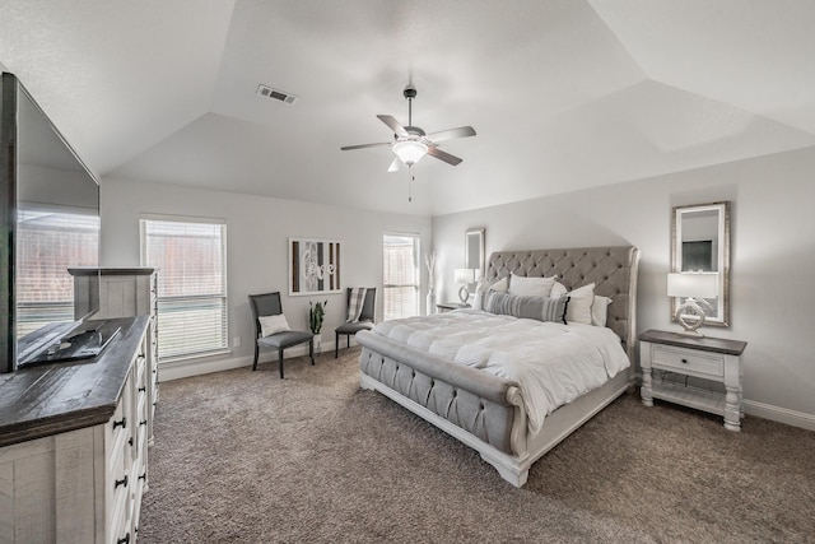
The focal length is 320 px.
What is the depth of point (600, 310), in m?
3.686
